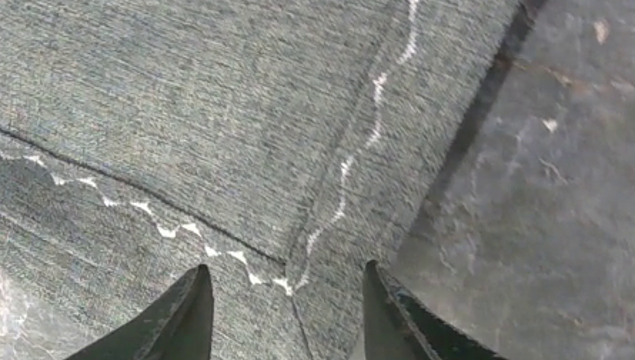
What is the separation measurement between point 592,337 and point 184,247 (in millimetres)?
118

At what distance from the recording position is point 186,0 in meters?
0.174

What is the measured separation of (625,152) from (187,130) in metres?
0.117

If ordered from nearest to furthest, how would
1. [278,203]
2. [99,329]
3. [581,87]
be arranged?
[581,87]
[278,203]
[99,329]

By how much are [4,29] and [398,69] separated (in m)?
0.124

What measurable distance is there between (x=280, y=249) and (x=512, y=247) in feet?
0.211

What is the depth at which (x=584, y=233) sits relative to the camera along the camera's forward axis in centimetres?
15.9

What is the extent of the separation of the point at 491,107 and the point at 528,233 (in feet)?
0.113

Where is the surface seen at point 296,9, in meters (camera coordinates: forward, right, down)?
(0.165, -0.006, -0.045)

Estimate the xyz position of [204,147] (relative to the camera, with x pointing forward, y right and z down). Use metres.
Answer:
(0.180, -0.033, -0.009)

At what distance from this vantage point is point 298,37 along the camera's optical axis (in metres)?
0.167

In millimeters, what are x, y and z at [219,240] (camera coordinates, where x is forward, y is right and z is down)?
(184, -30, 18)

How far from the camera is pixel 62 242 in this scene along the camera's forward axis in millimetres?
198

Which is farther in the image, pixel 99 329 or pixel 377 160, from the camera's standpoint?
pixel 99 329

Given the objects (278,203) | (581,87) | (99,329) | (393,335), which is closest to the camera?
(393,335)

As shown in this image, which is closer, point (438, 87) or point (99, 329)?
point (438, 87)

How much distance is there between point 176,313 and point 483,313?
0.096 metres

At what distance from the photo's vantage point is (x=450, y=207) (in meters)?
0.168

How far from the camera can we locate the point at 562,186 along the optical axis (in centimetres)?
15.8

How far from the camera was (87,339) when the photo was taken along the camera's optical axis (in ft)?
0.704

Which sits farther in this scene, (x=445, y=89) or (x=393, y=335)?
(x=445, y=89)

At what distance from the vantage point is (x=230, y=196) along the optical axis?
181 millimetres

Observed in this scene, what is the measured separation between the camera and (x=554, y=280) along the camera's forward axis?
16.4 cm
